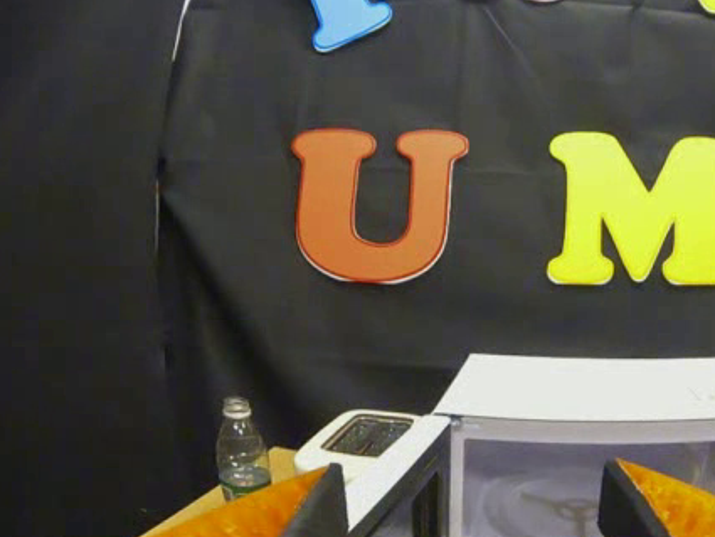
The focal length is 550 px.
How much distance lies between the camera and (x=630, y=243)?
77.8 centimetres

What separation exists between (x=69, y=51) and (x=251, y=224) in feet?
1.564

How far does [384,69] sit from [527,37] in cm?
26.3

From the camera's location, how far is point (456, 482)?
17.81 inches

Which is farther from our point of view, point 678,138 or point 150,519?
point 150,519

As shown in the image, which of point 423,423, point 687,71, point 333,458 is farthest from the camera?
point 687,71

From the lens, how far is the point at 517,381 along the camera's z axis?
0.554m

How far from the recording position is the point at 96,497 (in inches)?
31.89

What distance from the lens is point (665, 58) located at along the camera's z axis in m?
0.753

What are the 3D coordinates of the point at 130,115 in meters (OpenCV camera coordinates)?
(-0.420, -0.292, 0.869)

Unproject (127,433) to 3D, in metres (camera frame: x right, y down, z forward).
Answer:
(-0.436, 0.338, 0.882)

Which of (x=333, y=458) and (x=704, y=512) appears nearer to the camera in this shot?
(x=704, y=512)

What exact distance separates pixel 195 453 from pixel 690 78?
1.216m

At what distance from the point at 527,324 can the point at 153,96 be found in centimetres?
80.1

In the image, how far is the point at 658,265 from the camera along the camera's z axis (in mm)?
766

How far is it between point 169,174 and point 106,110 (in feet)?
0.626

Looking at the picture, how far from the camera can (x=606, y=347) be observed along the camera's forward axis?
30.92 inches

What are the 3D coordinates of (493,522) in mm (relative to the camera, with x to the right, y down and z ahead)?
(130, 318, 514)

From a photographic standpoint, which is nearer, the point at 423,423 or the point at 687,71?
the point at 423,423

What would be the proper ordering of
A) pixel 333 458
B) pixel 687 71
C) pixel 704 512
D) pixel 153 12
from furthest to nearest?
pixel 153 12
pixel 687 71
pixel 333 458
pixel 704 512

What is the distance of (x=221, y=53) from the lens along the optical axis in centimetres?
95.0

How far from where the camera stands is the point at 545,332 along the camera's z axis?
0.814 m

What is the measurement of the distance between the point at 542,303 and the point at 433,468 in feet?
1.606
